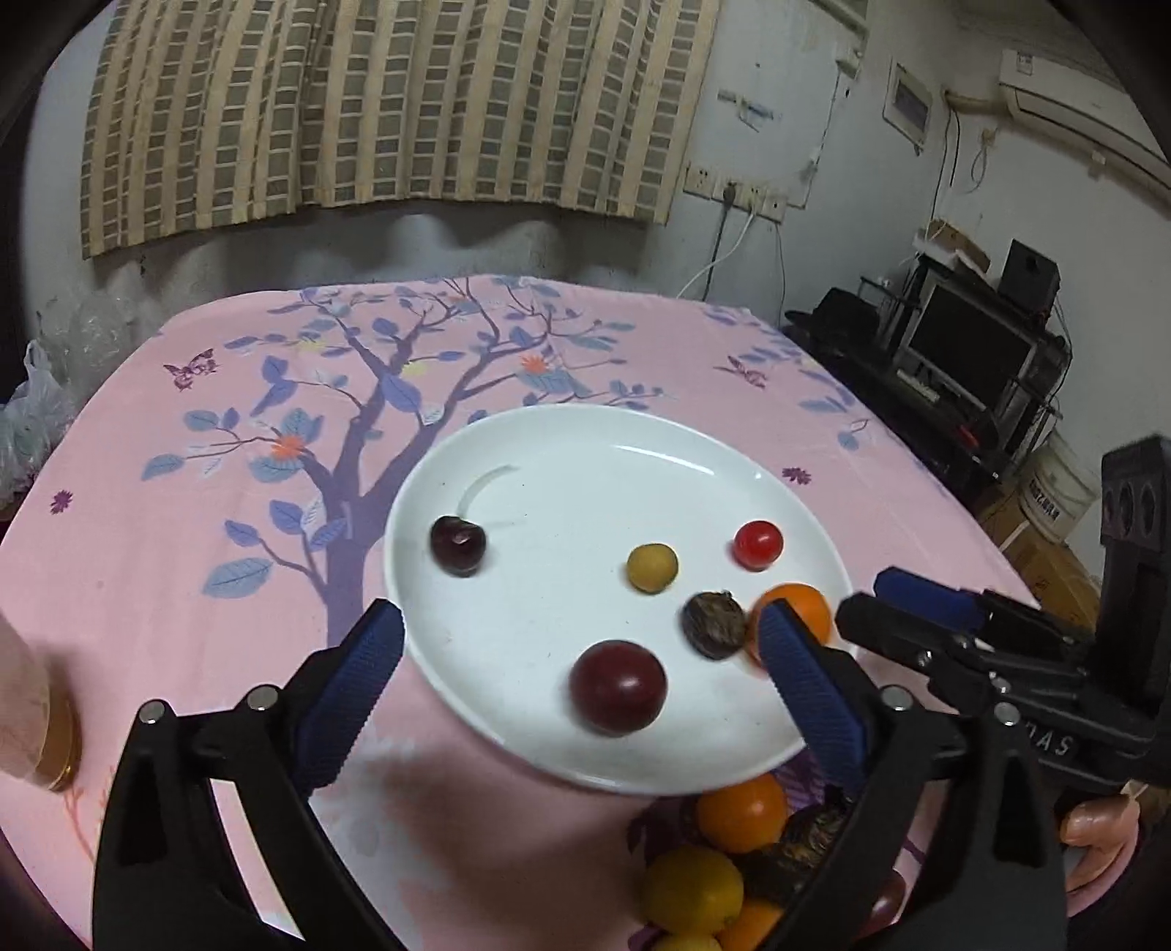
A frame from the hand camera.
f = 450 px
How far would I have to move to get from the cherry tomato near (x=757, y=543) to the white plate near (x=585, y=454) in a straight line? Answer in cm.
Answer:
In the real scene, the cherry tomato near (x=757, y=543) and the white plate near (x=585, y=454) are separated by 12.8 centimeters, point to point.
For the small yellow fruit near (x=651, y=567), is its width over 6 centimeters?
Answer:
no
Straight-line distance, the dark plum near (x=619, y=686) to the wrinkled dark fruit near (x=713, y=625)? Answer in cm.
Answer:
The straight-line distance between the dark plum near (x=619, y=686) and the wrinkled dark fruit near (x=713, y=625) is 7.2 centimeters.
